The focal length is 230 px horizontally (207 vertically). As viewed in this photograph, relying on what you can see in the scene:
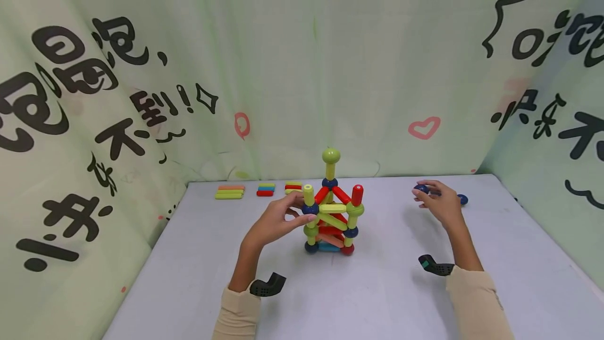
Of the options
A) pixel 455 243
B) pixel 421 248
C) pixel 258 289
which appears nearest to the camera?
pixel 258 289

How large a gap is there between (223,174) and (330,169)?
1.440 ft

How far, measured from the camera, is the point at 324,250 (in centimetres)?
56.4

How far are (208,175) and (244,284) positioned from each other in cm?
48.5

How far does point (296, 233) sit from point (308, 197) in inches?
9.73

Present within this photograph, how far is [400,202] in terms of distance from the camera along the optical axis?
678mm

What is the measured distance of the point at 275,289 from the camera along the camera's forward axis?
0.401m

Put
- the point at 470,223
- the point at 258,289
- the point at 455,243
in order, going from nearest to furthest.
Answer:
the point at 258,289 → the point at 455,243 → the point at 470,223

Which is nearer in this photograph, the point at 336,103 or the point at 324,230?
the point at 324,230

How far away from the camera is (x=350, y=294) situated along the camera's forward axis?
0.487 meters

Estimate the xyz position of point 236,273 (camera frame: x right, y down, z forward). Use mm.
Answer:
(-99, 199, 398)

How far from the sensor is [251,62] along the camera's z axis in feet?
1.812

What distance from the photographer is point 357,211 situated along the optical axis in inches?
17.20

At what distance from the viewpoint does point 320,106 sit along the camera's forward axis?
0.618m

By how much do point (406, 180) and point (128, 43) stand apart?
0.864 metres

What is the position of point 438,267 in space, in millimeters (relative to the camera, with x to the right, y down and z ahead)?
(278, 209, 443)

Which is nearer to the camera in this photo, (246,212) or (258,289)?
(258,289)

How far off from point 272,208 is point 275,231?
0.150 ft

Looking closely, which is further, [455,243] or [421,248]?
[421,248]

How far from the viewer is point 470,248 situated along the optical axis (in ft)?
1.412

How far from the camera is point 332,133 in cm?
66.2

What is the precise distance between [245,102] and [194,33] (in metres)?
0.197

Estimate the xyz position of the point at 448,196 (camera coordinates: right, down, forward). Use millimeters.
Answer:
(331, 63, 492)
